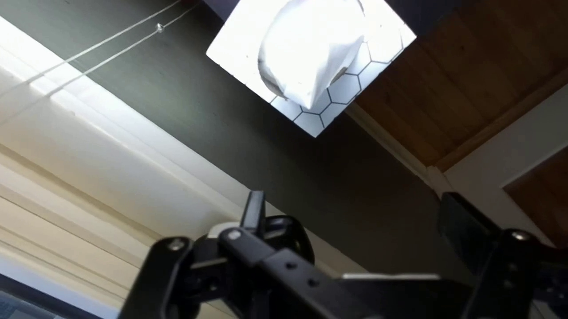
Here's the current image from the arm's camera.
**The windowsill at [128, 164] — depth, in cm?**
That's 22.6 cm.

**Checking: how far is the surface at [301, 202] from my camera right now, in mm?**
I'd estimate 442 mm.

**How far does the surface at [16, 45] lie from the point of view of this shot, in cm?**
It's about 21.1 cm away.

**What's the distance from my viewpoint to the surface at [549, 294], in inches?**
About 4.5 in from the camera.

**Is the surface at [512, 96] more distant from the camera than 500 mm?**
Yep

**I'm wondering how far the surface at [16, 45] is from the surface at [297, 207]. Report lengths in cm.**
31.7 cm

